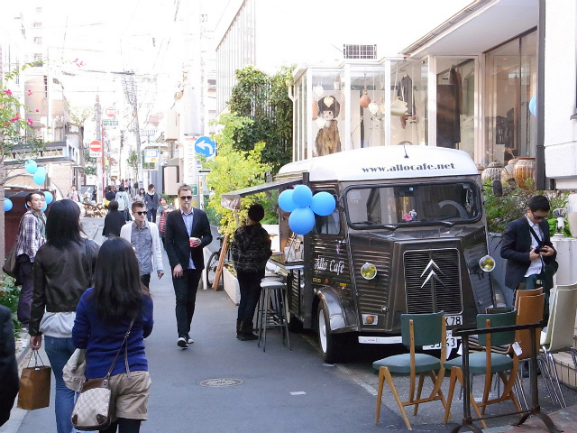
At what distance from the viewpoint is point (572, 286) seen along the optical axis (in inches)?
280

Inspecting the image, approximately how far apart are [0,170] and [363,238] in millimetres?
7518

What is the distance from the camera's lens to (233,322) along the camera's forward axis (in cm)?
1251

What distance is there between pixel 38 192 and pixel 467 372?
276 inches

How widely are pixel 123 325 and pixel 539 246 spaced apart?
17.5 ft

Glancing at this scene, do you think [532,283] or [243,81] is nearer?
[532,283]

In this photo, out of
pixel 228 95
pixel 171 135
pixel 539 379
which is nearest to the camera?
pixel 539 379

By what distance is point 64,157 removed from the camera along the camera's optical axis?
18234 millimetres

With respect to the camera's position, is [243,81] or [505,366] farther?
[243,81]

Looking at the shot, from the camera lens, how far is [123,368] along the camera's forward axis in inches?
181

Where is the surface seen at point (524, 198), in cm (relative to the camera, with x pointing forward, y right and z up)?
(1120, 356, 28)

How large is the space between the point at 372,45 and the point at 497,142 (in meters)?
7.77

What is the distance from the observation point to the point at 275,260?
12297mm

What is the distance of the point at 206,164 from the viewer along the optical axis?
17.4 m

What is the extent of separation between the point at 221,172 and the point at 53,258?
11069mm

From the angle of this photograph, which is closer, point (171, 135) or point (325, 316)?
point (325, 316)

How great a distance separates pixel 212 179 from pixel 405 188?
325 inches

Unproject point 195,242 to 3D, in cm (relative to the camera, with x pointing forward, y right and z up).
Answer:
(1023, -129, -35)

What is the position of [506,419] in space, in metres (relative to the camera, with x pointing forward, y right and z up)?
(6.80, 2.00, -1.86)

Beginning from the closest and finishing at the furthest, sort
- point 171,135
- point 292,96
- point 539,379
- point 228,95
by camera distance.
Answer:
point 539,379 < point 292,96 < point 228,95 < point 171,135

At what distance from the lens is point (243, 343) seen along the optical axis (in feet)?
35.4

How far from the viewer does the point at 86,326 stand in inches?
184

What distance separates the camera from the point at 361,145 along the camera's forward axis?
20.2 m
